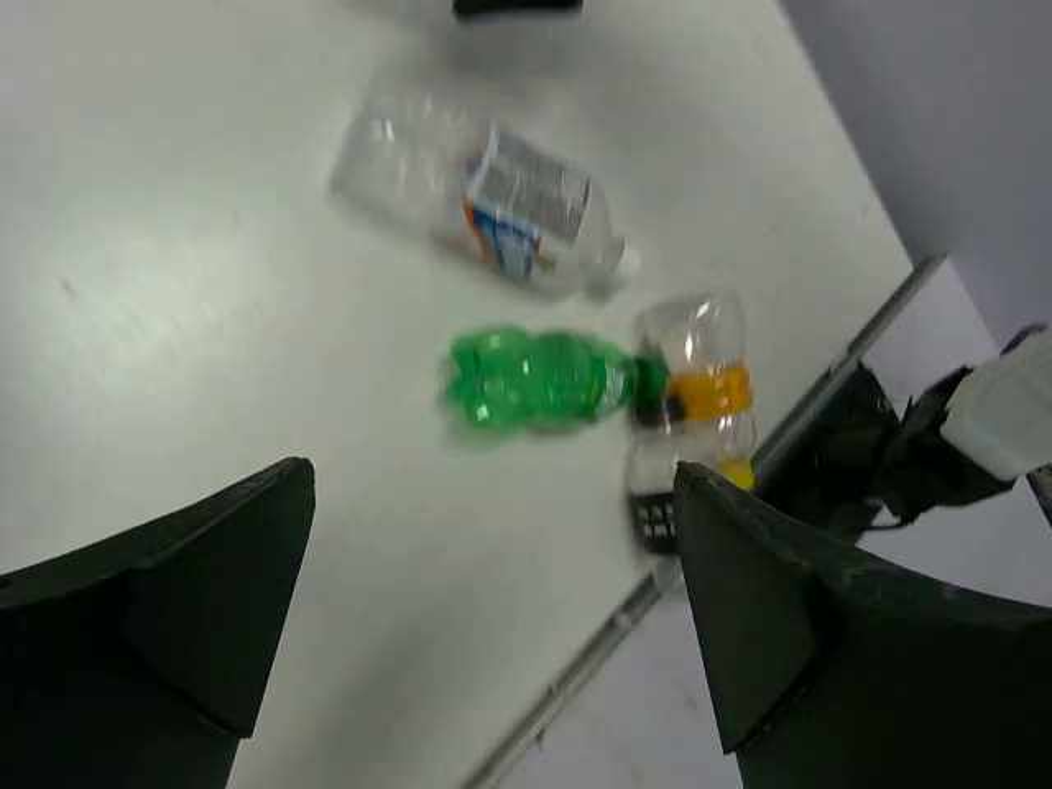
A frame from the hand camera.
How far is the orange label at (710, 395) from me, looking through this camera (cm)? It's 43.6 centimeters away.
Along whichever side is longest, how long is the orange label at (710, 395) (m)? I make the orange label at (710, 395) about 0.048 meters.
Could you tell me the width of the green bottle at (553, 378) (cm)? It measures about 5.5 centimeters.
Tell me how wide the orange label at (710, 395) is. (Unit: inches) Looks like 1.2 inches.
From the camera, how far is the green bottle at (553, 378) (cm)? The green bottle at (553, 378) sits about 36.7 centimeters away.
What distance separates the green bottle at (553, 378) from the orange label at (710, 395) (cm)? Estimated: 13.1 centimeters.
